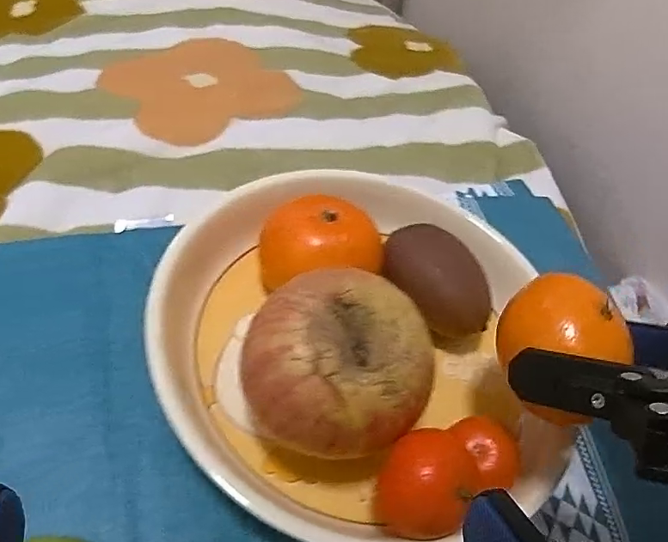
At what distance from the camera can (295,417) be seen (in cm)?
16.5

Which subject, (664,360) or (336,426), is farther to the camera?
(664,360)

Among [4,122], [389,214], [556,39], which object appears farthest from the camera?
[556,39]

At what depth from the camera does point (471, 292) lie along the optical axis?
0.248m

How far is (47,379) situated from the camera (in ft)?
0.678

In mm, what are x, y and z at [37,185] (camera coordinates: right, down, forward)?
(-326, -105, 523)

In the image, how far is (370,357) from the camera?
0.573 ft

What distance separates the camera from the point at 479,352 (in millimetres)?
264

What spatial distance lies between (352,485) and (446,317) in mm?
89

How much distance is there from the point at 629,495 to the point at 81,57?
860mm

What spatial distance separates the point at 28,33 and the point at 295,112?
0.512 m

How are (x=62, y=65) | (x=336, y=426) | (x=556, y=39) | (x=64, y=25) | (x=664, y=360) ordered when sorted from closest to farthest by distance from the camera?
(x=336, y=426) → (x=664, y=360) → (x=62, y=65) → (x=64, y=25) → (x=556, y=39)

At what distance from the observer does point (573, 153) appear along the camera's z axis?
0.905 metres

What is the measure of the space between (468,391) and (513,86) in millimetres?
946

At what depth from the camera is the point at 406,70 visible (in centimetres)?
84.6

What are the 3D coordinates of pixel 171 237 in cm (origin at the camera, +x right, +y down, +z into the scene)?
(-8.9, -2.0, 28.2)

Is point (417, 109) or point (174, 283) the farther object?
point (417, 109)

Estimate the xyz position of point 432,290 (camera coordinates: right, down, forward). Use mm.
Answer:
(46, 8, 245)

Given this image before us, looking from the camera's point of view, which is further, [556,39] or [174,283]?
[556,39]

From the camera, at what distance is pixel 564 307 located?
0.185m

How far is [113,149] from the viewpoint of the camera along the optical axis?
59.4cm

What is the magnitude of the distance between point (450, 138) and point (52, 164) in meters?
0.523

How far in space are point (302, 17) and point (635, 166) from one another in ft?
2.129
